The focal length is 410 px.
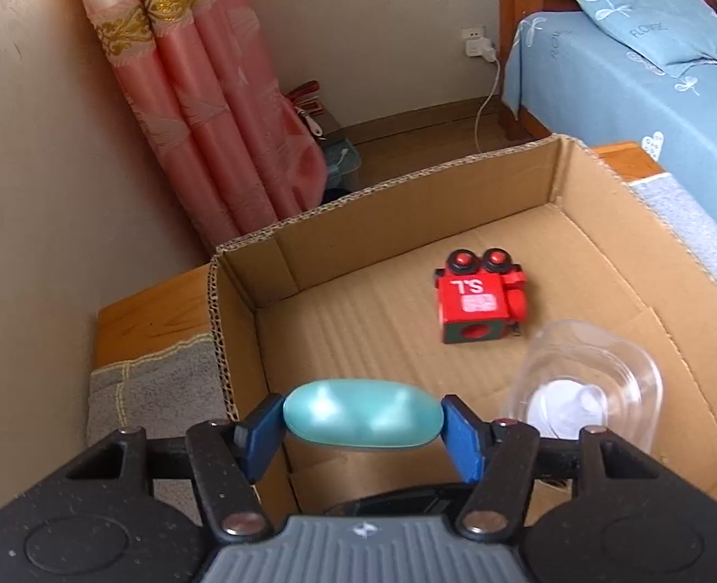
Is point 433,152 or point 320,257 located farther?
point 433,152

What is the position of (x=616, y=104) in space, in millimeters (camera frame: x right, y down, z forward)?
(552, -409, 692)

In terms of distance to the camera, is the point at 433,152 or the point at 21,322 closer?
the point at 21,322

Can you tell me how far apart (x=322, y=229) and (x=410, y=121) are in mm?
1210

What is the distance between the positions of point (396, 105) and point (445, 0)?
401mm

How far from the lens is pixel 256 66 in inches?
28.84

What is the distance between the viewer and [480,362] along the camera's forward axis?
225 millimetres

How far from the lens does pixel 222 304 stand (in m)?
0.207

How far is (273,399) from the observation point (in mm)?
133

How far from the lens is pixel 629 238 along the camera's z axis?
0.222 meters

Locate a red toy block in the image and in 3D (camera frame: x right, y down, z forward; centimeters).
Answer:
(480, 302), at (6.5, 0.6, 21.5)

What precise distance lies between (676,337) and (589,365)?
2.92 inches

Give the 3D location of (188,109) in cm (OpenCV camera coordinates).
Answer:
(-21.8, -23.5, 46.0)

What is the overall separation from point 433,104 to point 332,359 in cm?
128.5

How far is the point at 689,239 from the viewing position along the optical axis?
0.263 meters

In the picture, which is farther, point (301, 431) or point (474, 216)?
point (474, 216)

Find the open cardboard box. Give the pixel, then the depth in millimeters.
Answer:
[413, 194], 246 millimeters

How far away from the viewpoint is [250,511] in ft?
0.200

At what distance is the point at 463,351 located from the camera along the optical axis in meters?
0.231
